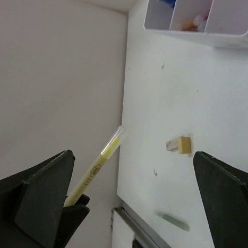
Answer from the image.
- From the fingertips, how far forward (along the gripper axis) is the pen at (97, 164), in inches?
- About 1.5in, forward only.
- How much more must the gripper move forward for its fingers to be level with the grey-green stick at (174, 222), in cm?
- I'd say 5.2cm.
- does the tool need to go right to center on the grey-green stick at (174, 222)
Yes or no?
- yes
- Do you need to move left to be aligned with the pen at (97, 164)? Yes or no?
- yes
